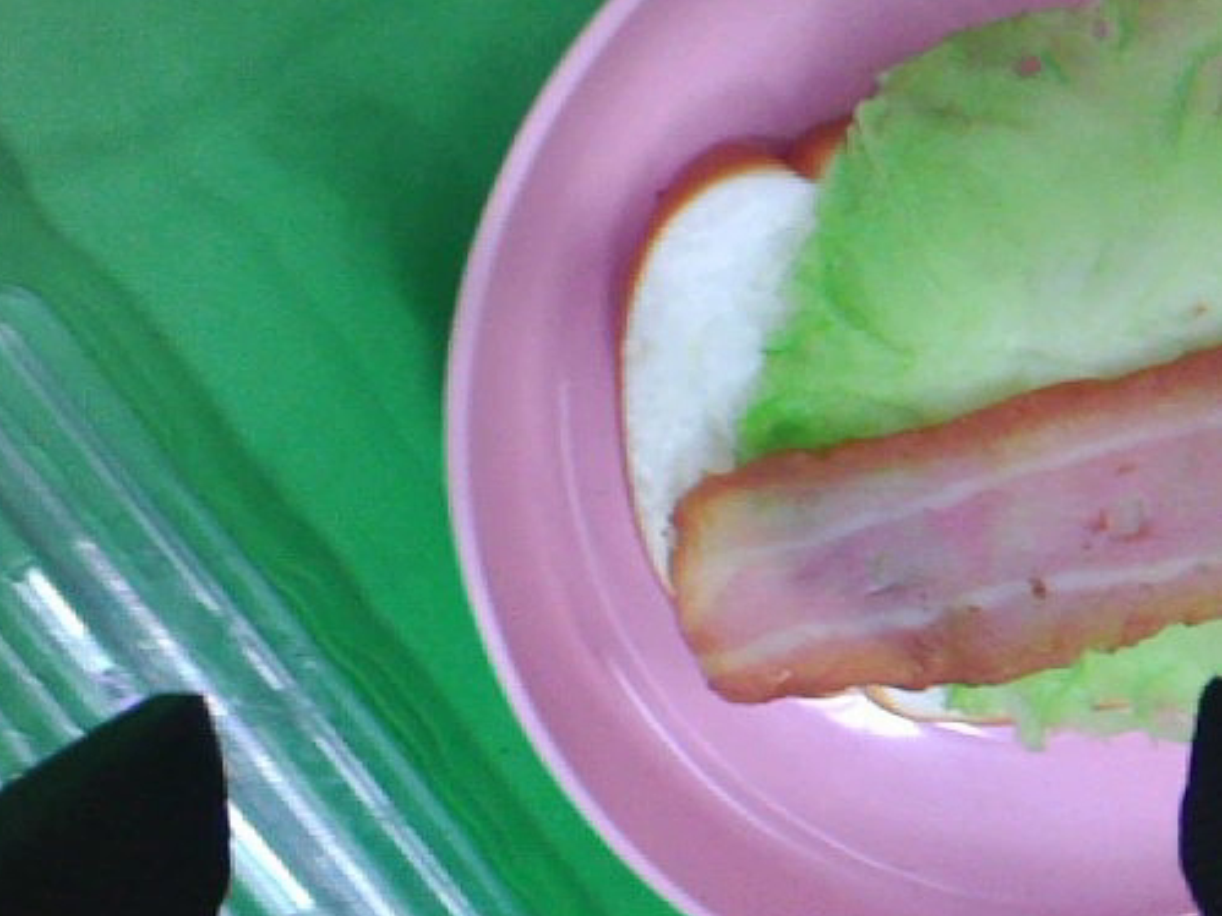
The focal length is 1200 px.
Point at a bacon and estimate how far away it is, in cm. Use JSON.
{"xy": [1100, 520], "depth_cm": 18.6}
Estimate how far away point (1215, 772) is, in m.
0.115
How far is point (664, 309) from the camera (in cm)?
19.4
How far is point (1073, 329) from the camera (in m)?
0.187
